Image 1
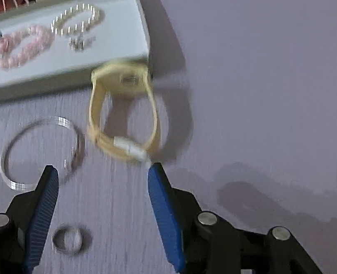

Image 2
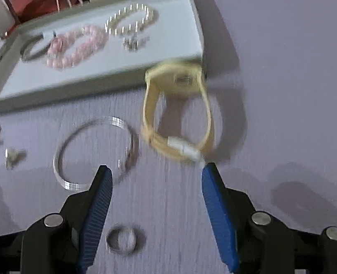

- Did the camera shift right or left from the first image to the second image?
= left
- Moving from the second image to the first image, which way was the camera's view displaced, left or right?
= right
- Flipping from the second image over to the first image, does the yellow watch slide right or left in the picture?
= left
